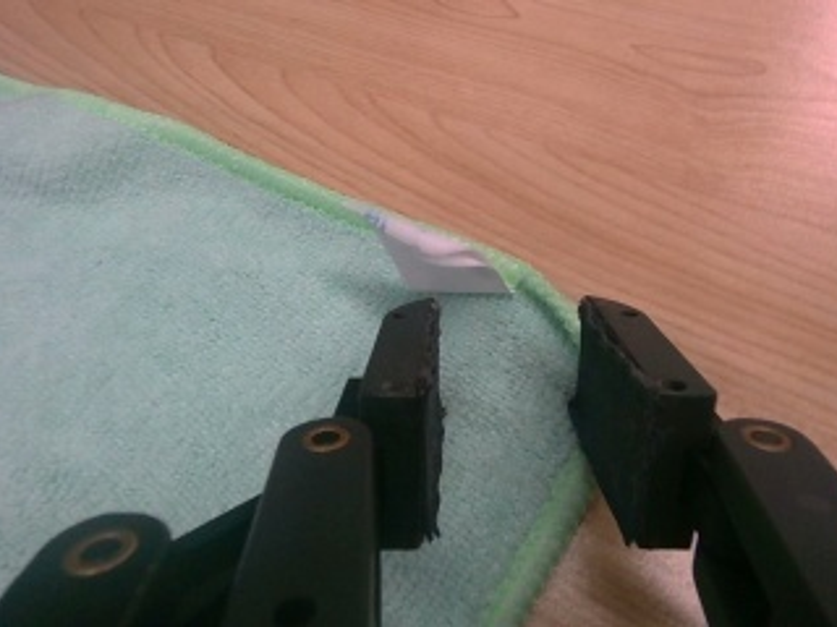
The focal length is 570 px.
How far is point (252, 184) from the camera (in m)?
0.149
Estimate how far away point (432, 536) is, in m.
0.097
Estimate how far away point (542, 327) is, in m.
0.110
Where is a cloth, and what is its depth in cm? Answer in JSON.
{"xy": [103, 340], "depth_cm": 12.8}
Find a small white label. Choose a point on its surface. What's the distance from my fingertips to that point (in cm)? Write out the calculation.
Where the fingertips would meet: pixel (506, 356), depth ≈ 11.2 cm
Small white label: pixel (438, 259), depth ≈ 10.7 cm
Forward = object depth - fingertip depth = 10.7 - 11.2 = -0.5 cm
Right of the fingertips ≈ -1.3 cm
Down from the fingertips ≈ -1.9 cm
Total distance = sqrt(forward^2 + right^2 + down^2) = sqrt((-0.5)^2 + (-1.3)^2 + (-1.9)^2) = 2.4 cm
